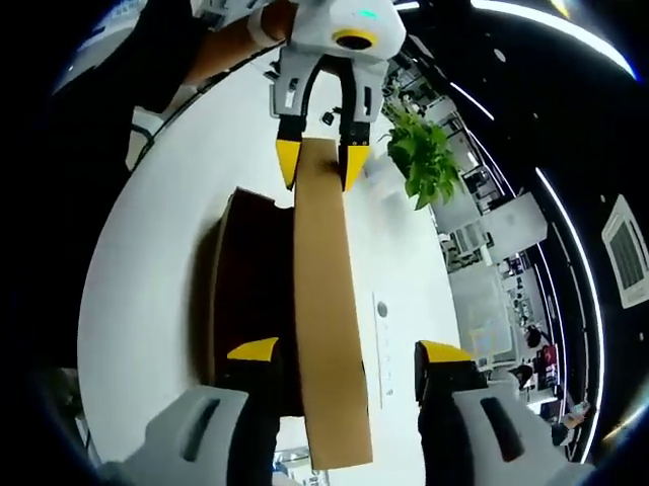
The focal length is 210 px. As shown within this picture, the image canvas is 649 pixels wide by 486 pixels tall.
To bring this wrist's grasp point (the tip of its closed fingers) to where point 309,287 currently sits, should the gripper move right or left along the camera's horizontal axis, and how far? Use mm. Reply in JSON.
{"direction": "left", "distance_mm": 31}

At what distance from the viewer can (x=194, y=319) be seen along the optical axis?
231 millimetres

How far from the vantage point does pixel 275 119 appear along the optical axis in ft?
1.721

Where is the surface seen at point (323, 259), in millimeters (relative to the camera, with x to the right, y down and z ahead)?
(-11, 9, 145)

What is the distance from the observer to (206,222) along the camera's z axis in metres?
0.297

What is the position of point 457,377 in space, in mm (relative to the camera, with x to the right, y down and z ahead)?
(47, 53, 65)

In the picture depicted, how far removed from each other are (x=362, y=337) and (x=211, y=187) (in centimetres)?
42.6

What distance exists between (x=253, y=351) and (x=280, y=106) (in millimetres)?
174

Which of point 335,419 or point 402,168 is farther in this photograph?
point 402,168

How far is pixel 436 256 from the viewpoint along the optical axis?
935 mm

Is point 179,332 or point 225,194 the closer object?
point 179,332

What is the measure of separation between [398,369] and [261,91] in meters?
0.924

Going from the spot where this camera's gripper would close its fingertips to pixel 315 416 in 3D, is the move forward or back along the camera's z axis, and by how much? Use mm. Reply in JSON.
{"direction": "back", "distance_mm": 37}

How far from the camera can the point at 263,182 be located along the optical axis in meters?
0.413

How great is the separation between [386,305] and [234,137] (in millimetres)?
559

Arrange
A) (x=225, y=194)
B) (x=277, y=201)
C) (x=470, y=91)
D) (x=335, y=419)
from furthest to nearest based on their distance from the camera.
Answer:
(x=470, y=91) → (x=277, y=201) → (x=225, y=194) → (x=335, y=419)

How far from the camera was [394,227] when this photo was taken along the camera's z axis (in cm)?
74.0

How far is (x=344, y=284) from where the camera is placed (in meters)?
0.139

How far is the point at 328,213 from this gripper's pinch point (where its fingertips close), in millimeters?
93

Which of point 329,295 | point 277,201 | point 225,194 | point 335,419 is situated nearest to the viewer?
point 335,419

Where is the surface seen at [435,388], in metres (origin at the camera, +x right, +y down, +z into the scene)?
(0.036, 0.054, 0.062)

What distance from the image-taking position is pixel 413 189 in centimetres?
63.5

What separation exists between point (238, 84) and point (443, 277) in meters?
1.126

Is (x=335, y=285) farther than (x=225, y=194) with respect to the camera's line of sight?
No

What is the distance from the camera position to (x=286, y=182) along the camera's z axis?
0.182 m

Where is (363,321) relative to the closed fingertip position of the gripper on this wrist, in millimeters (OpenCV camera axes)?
(39, 111, 326)

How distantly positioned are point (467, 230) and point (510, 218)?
2.609 m
